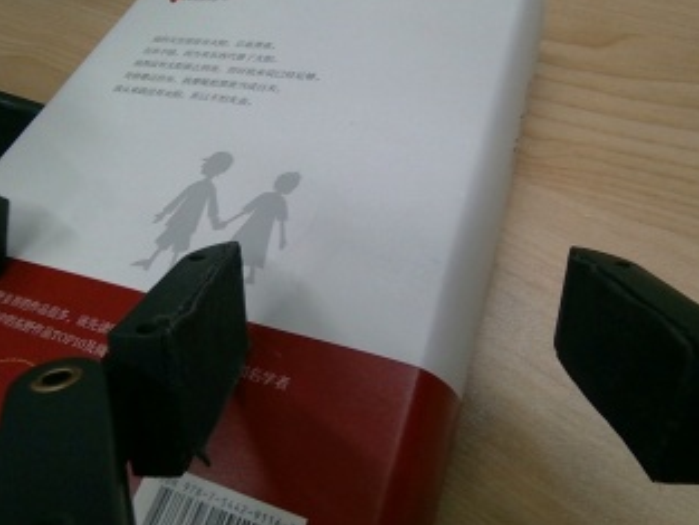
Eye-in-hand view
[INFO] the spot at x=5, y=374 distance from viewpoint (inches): 4.0
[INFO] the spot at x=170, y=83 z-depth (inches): 6.1
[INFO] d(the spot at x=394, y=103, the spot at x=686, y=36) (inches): 5.3
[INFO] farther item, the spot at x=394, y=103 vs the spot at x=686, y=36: spot at x=686, y=36
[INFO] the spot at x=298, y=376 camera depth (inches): 3.5
